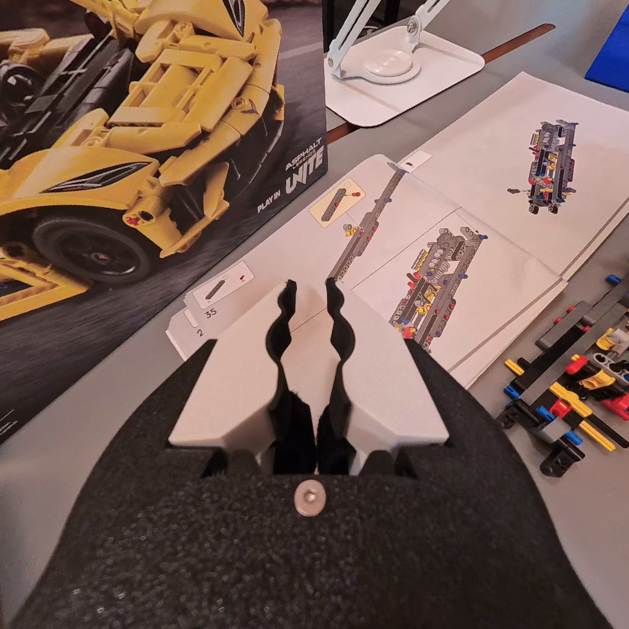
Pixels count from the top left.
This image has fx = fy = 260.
(1) Quick one: the spot at [62, 184] or the open instruction booklet at [442, 238], which is farther out from the camera?
Solution: open instruction booklet at [442, 238]
(2) Tell me the distance between the camera and the spot at [584, 219]. Use inches. Number only.
Solution: 9.4
(3) camera to the spot at [609, 340] distance pls
Use inches. Number only.
Solution: 7.1
(4) What's the depth of the spot at [621, 145] in this frame? Use inches. Number only.
Solution: 10.9
(5) How far is the open instruction booklet at [442, 238] away from the spot at [496, 369]? Use inches. Number only.
Solution: 4.4
(6) the depth at the spot at [496, 369]? Use inches. Number only.
Solution: 7.6
(7) So how far away from us is the spot at [307, 564] in this picture? Use inches. Number only.
Solution: 1.6
(8) The spot at [3, 285] — depth? Use inches. Number only.
Solution: 5.5
